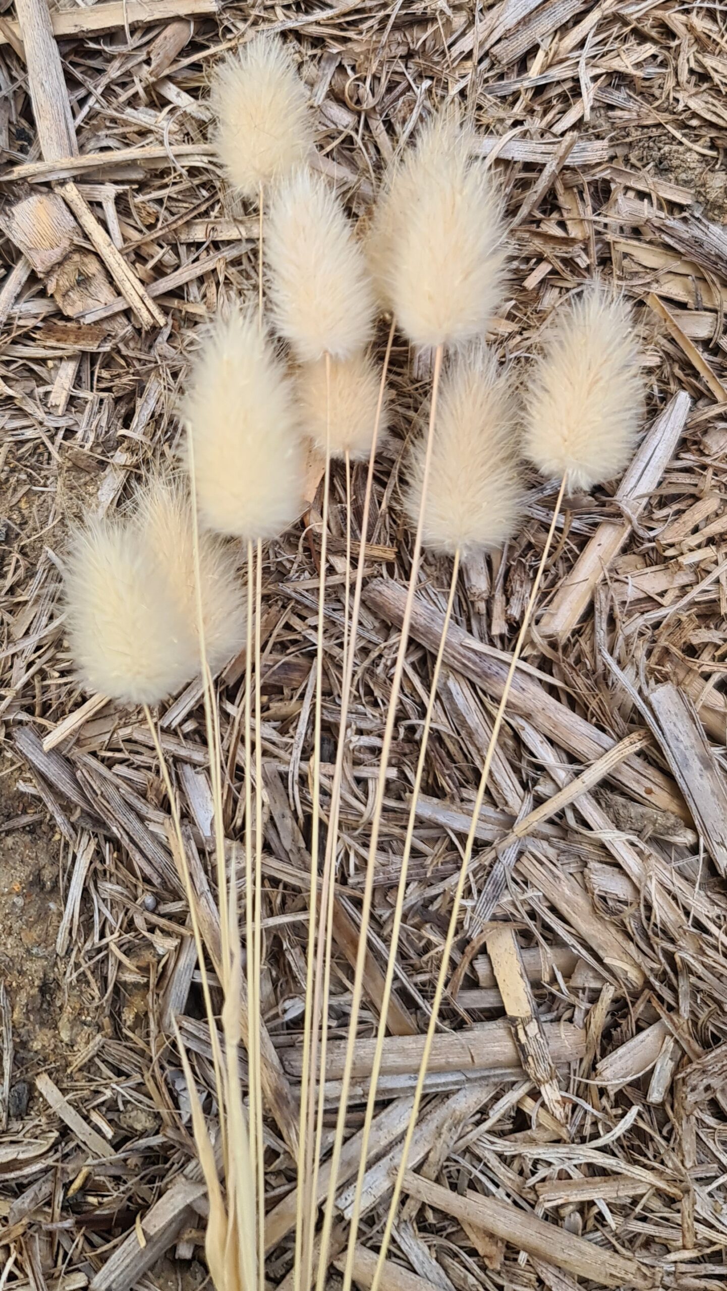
Query: What is the distance between the clump of fluff at pixel 439,238 and the long flat wood strip at pixel 447,1051, measured point to point in cm? Round it.
Result: 15
Query: Estimate how far from the lens the long flat wood strip at pixel 447,1051 is. Report lengths in cm. Round it.
Result: 17
Query: What's the as-the-crow-flies distance from the splintered wood piece at pixel 524,695 to the surface at 400,447 in cm? Round it.
Result: 6
Query: What's the distance between the surface at 179,147 and the surface at 614,218 in cm? Round it.
Result: 9
